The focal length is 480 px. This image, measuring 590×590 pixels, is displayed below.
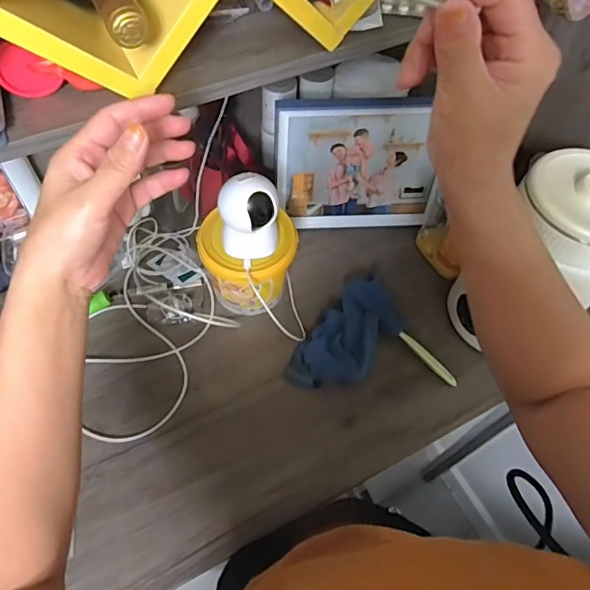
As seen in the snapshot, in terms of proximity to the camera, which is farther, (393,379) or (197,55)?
(393,379)

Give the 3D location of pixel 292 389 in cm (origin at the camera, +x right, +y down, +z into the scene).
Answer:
(-0.6, 12.3, 65.4)

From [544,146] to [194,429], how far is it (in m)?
0.58

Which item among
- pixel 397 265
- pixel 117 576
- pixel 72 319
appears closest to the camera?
pixel 72 319

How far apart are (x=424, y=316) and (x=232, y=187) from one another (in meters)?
0.36

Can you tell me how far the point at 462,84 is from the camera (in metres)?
0.25

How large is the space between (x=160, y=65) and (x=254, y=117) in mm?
460

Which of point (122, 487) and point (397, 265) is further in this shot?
point (397, 265)

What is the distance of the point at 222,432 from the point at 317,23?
0.49 m

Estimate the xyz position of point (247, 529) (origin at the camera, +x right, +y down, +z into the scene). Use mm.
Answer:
(-58, 271, 587)

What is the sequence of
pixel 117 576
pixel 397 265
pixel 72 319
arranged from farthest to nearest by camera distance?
pixel 397 265, pixel 117 576, pixel 72 319

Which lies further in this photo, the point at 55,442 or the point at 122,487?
the point at 122,487

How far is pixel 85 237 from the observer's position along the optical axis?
27.3cm

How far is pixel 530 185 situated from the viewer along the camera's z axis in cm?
51.6

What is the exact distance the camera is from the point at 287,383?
0.66 m

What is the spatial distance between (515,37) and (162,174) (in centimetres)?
23.5

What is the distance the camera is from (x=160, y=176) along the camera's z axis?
33.6 cm

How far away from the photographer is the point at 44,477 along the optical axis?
0.30 m

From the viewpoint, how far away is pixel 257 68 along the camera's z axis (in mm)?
423

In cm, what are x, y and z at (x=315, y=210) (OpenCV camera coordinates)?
(3.2, -14.5, 79.6)

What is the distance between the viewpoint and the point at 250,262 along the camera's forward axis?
61.6cm

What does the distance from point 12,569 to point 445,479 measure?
135.5cm

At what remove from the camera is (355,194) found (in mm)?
780
